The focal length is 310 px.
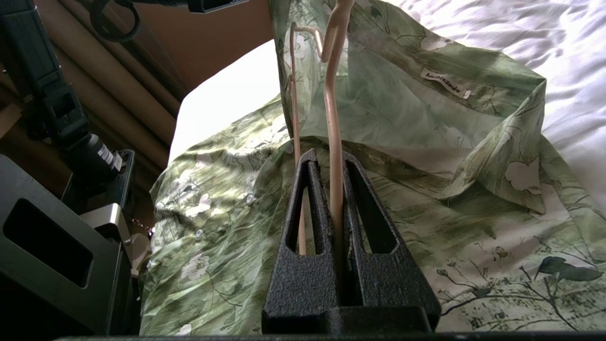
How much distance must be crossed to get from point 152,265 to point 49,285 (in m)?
0.13

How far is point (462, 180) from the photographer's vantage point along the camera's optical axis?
0.998 ft

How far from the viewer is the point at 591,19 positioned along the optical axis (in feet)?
1.26

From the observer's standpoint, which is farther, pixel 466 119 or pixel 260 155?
pixel 260 155

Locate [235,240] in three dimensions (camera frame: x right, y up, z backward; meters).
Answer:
(-0.096, -0.095, -0.421)

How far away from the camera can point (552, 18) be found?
1.383 feet

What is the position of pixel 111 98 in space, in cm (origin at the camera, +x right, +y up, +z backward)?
(-93.3, 35.3, -145.3)

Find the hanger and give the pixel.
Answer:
(332, 119)

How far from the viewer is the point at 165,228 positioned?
1.713 feet

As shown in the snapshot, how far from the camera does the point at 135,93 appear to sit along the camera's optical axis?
4.847ft

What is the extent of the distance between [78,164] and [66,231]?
0.29m

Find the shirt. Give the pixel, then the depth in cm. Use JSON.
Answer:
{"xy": [425, 198], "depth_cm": 32.8}

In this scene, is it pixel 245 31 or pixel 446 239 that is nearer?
pixel 446 239

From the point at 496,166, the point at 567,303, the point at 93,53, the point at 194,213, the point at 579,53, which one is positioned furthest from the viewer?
the point at 93,53

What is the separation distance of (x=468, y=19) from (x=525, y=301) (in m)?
0.46

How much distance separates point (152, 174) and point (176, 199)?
1282 mm

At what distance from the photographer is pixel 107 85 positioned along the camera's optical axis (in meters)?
1.42

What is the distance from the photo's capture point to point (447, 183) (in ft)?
1.06

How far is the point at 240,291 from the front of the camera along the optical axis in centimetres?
36.8
